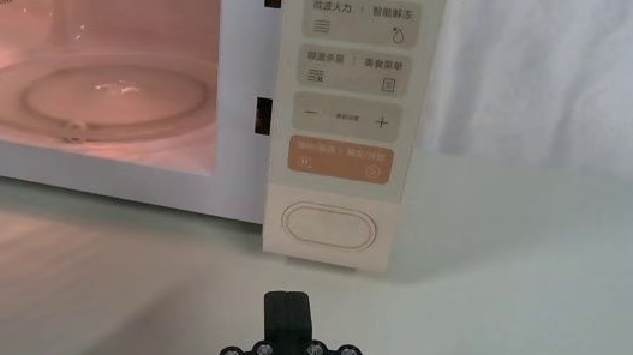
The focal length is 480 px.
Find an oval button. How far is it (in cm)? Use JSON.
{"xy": [312, 222], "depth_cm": 29.4}
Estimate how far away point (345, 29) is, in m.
0.243
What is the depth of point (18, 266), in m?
0.298
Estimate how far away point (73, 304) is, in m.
0.274
